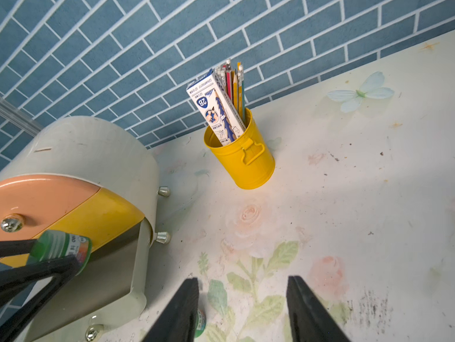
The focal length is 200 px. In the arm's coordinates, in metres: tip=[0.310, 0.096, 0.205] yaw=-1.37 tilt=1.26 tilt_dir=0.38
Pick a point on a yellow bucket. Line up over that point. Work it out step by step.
Yellow bucket: pixel (247, 159)
Going straight down, the gripper lands at: (319, 335)
Error right in the image ~ -0.048 m
Error up in the image ~ 0.218 m
Image right, in the arm's axes = (cos(yaw), sin(yaw)) = (cos(-1.37), sin(-1.37)) = (0.199, -0.980)
Image up, in the arm's axes = (-sin(yaw), cos(yaw)) = (0.980, 0.199)
Move = error right * image right + error up * image up = -0.048 * (0.199, -0.980) + 0.218 * (0.980, 0.199) = (0.204, 0.090) m
New position = tip + move = (0.310, 0.096) + (0.204, 0.090) = (0.514, 0.186) m
Distance to move = sqrt(0.204**2 + 0.090**2) = 0.223 m
Lined up before the move (within 0.02 m)? 0.223 >= 0.02, so no
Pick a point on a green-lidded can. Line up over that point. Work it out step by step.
Green-lidded can: pixel (56, 244)
Going straight down, the gripper lands at: (319, 335)
Error right in the image ~ -0.147 m
Error up in the image ~ 0.037 m
Image right, in the arm's axes = (cos(yaw), sin(yaw)) = (cos(-1.37), sin(-1.37)) = (0.199, -0.980)
Image up, in the arm's axes = (-sin(yaw), cos(yaw)) = (0.980, 0.199)
Move = error right * image right + error up * image up = -0.147 * (0.199, -0.980) + 0.037 * (0.980, 0.199) = (0.007, 0.151) m
New position = tip + move = (0.310, 0.096) + (0.007, 0.151) = (0.317, 0.247) m
Distance to move = sqrt(0.007**2 + 0.151**2) = 0.151 m
Lined up before the move (within 0.02 m)? 0.151 >= 0.02, so no
